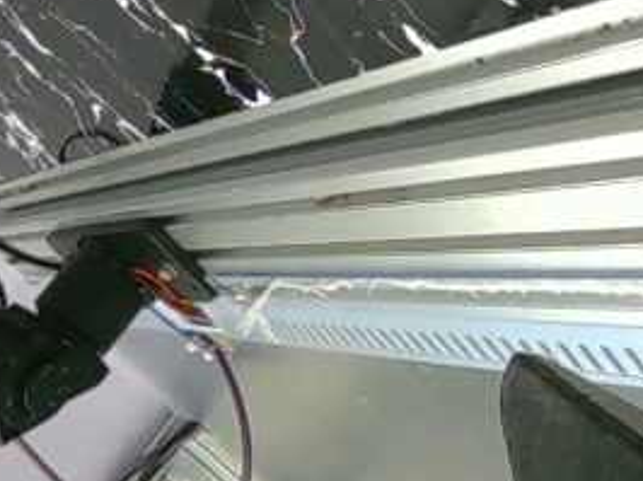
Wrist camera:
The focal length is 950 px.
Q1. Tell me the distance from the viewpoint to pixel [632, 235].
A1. 323 millimeters

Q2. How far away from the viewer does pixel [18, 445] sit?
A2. 919 millimeters

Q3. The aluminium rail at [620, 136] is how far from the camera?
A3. 289 millimeters

